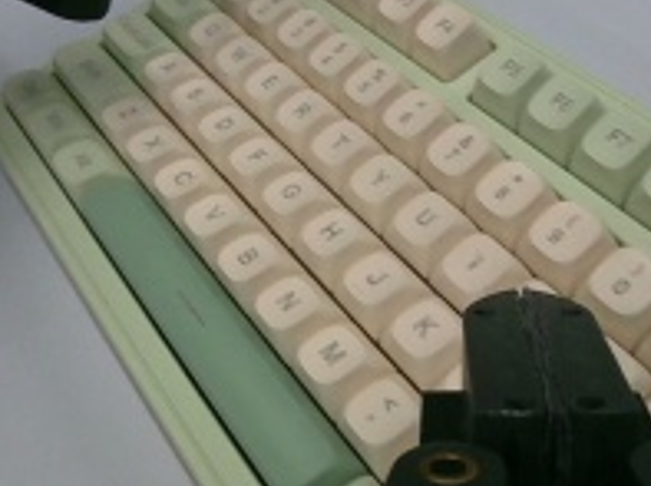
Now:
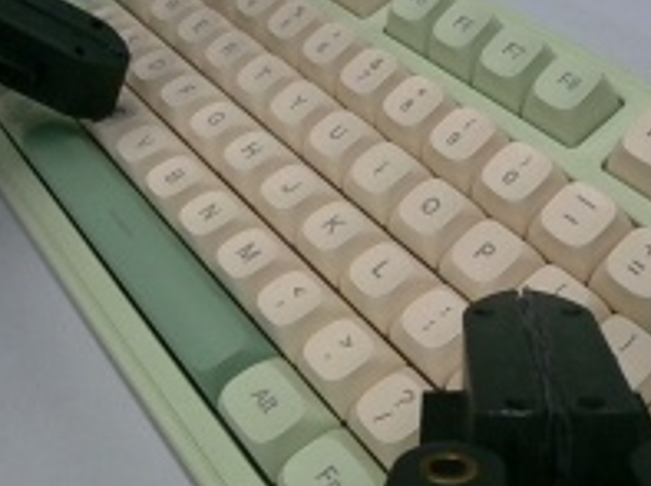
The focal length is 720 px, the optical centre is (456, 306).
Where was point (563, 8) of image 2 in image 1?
[647, 70]
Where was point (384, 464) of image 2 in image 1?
out of view
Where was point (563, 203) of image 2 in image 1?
out of view
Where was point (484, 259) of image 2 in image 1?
hidden
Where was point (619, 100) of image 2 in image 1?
out of view
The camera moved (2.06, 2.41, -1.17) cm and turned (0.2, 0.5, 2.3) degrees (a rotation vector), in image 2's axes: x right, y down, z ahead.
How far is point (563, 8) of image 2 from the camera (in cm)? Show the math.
Same point in image 1: (647, 70)
Lens distortion: small
Corrected for the turn = (647, 70) rotated by (-0.2, -0.5, -2.3) degrees = (631, 66)
Parallax in x = 631 − 563 = 68 px
Pixels from centre = 631 − 456 = 175 px
Depth = (focal length × move right − pixels from centre × move ahead) / parallax = (720 × 2.06 − 175 × (-1.17)) / 68 = (1483.2 − (-204.75)) / 68 = 1687.95 / 68 = 24.8 cm
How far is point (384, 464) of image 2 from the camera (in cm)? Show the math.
Same point in image 1: out of view, so can't triangulate
Estimated depth ≈ 13.7 cm
